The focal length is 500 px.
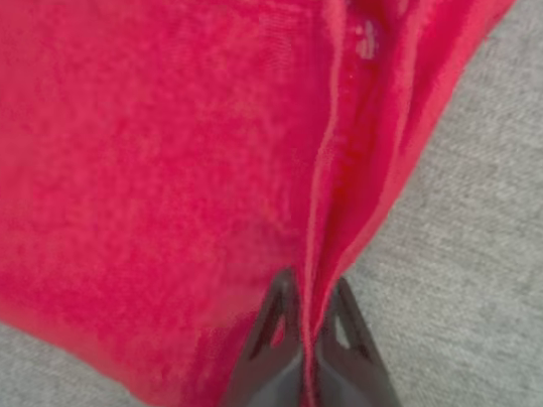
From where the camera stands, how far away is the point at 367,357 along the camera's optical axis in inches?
3.14

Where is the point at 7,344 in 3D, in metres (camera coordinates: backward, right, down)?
(-0.116, -0.062, 0.033)

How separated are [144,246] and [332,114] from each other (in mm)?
49

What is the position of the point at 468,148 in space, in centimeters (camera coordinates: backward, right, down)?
(-10.3, 4.1, -1.1)

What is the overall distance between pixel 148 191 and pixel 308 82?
41mm

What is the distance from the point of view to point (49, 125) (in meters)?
0.11

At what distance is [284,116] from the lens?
104mm

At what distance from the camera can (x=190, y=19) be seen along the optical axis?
0.11 metres

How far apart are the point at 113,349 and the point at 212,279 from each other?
0.03 m

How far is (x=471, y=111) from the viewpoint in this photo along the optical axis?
104 millimetres

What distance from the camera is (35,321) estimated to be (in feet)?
0.36

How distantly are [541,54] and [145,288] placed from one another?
0.10m

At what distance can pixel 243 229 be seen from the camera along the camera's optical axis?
10.5cm

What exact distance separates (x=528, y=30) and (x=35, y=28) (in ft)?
0.35

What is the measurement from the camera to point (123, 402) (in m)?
0.11

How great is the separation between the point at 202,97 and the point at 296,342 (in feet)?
0.18

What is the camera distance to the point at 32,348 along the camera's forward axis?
0.12m

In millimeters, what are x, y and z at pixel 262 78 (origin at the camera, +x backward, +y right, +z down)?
(-105, -2, -26)
